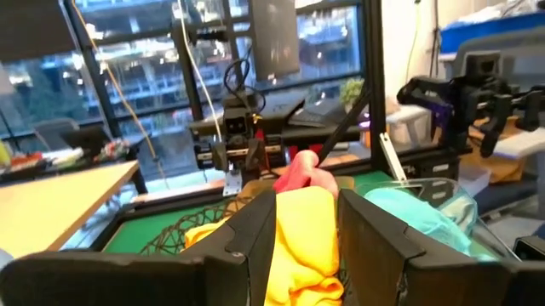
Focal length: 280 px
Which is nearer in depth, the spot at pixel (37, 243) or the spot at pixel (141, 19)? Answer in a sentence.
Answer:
The nearer one is the spot at pixel (37, 243).
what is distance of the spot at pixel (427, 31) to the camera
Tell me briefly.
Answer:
Approximately 327 centimetres.
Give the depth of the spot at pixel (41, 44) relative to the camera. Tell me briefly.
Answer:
About 289 centimetres.
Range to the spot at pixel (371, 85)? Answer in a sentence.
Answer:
It's about 71 centimetres away.
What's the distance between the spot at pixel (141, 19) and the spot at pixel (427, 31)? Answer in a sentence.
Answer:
I get 332 centimetres.
